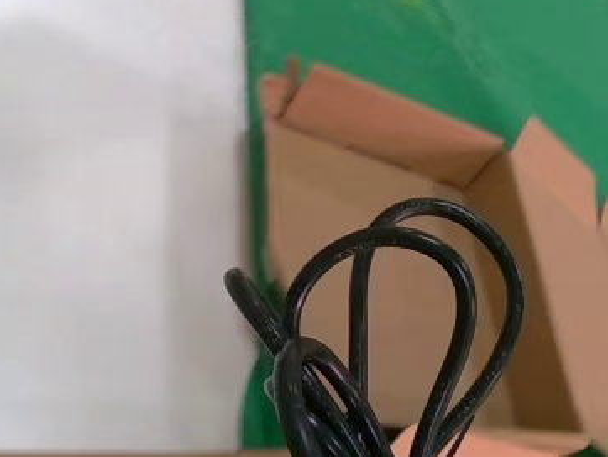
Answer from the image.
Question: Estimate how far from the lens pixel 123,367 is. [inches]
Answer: About 13 inches from the camera.

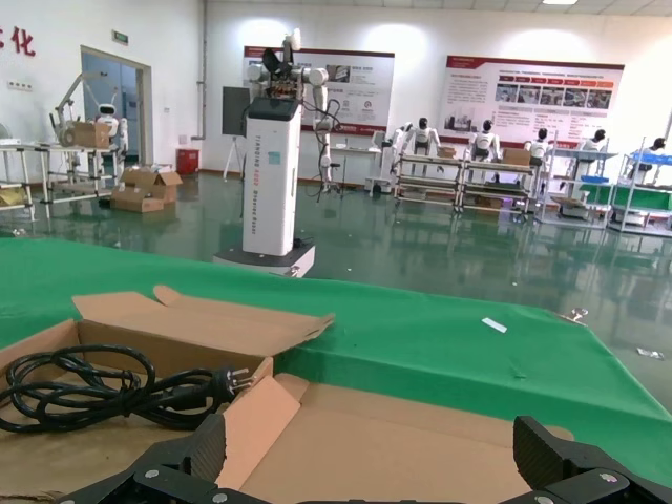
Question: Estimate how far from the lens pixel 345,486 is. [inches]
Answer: About 13 inches from the camera.

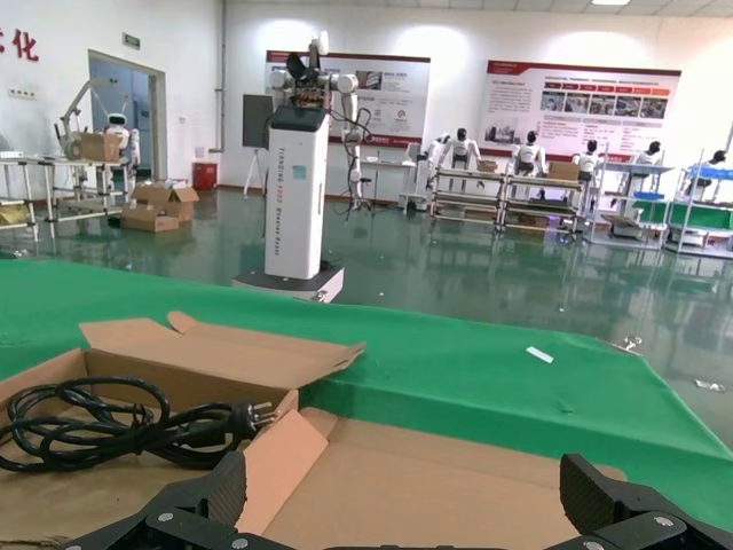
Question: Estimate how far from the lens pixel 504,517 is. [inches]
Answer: About 14 inches from the camera.

